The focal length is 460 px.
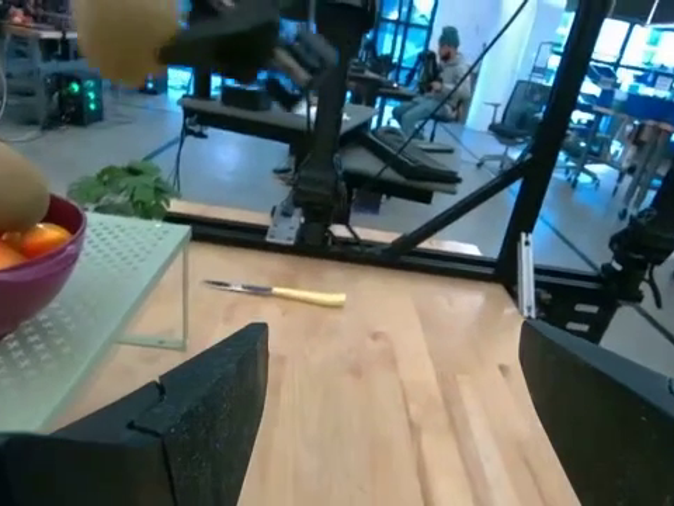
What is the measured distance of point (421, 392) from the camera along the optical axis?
1.755 feet

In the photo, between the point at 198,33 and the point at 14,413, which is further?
the point at 198,33

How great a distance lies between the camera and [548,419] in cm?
9.1

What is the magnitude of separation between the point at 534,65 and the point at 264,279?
17.675 feet

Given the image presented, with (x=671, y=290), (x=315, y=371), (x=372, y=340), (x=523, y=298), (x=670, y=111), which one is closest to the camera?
(x=315, y=371)

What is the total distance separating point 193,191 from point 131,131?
1.829m

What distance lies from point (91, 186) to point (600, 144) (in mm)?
5620

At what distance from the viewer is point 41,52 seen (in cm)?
442.0

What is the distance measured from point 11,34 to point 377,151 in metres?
4.560

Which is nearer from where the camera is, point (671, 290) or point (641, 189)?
point (671, 290)

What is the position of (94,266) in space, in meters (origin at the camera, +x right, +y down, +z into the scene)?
(-0.204, 0.011, 0.387)

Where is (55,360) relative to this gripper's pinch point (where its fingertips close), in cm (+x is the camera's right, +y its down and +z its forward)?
(-18.5, 4.6, 17.1)

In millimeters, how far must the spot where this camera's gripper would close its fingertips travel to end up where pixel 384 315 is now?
580

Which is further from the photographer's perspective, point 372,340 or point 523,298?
point 523,298

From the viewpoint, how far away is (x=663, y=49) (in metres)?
4.452

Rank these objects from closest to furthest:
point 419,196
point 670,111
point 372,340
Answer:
point 372,340 → point 419,196 → point 670,111

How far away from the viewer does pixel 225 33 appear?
0.926 feet

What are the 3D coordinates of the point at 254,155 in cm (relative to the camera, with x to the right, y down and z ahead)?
(-83.6, -99.8, 468.6)

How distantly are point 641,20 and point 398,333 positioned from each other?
5465mm

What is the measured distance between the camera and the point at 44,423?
240mm

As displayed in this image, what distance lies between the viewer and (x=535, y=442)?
1.609 ft

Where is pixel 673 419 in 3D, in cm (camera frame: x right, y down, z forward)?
(4.6, 2.3, 6.0)

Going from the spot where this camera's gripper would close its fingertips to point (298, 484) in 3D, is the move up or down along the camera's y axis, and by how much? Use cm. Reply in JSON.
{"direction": "down", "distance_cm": 18.5}

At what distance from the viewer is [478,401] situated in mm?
537

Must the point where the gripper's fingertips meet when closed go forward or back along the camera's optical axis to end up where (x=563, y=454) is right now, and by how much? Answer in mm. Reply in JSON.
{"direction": "back", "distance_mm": 22}

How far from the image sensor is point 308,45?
303mm
